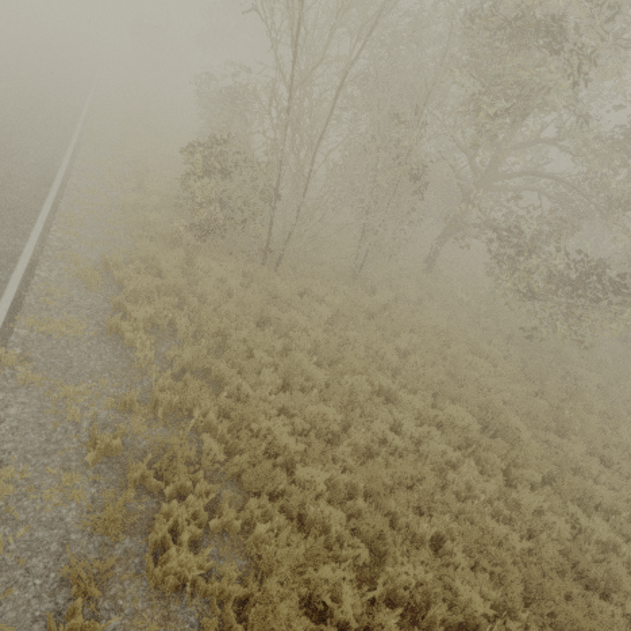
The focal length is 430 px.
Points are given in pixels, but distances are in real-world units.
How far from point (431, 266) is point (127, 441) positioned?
1381cm

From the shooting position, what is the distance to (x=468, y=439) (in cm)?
984

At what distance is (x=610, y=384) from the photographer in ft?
49.7

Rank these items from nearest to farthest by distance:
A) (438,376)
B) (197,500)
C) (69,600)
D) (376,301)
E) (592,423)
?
(69,600)
(197,500)
(438,376)
(592,423)
(376,301)

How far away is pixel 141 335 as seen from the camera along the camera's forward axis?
7.70 meters

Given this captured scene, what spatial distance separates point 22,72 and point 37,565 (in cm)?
2816

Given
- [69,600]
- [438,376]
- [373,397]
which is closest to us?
[69,600]

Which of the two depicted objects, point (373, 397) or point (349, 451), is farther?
point (373, 397)

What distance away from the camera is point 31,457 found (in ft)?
18.8

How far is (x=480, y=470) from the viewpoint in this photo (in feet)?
30.3

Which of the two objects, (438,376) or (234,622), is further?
(438,376)

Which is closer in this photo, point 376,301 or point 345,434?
point 345,434

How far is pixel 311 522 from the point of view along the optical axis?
661 centimetres

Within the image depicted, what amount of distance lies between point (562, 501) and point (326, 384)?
509cm

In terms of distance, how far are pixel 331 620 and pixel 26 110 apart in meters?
21.2

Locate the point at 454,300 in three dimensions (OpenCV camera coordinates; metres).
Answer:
(4.74, -0.59, 15.25)

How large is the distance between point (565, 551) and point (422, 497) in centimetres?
265

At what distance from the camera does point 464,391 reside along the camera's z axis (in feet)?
33.9

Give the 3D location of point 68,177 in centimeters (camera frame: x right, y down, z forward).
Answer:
(-816, -455, 1334)

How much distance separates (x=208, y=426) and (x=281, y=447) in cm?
124

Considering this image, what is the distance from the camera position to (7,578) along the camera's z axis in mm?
4651

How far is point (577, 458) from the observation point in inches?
401

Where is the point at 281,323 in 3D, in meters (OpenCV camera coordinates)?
(-0.83, 0.15, 10.25)
